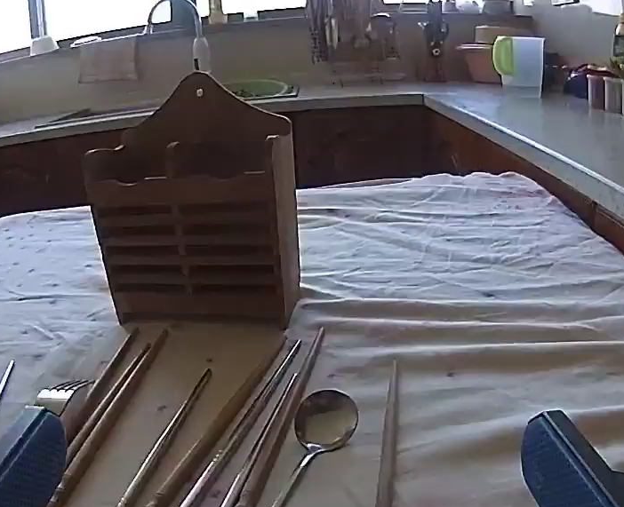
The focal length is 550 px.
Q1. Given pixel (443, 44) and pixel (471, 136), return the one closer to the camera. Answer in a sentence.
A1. Pixel (471, 136) is nearer the lens.

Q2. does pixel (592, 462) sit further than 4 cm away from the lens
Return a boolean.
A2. true

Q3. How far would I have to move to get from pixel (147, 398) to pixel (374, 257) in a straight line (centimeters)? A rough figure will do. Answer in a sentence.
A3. The distance is about 26 cm.

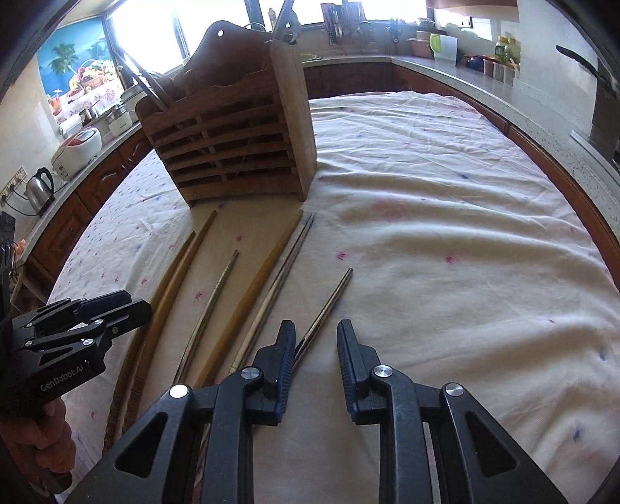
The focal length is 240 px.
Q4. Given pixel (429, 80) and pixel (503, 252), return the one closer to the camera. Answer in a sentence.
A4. Pixel (503, 252) is nearer the lens.

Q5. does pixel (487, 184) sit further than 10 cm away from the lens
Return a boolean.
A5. true

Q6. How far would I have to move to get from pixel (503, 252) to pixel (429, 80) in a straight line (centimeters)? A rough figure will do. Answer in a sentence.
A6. The distance is about 71 cm.

